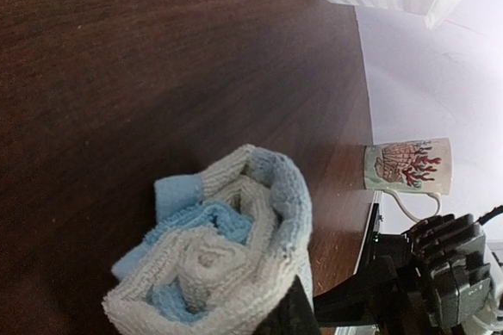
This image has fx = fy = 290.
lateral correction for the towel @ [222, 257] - left
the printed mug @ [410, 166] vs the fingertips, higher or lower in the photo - higher
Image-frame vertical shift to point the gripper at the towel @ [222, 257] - up
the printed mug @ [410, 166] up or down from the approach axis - down
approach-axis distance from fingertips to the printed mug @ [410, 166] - 28.8 centimetres
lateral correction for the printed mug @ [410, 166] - right
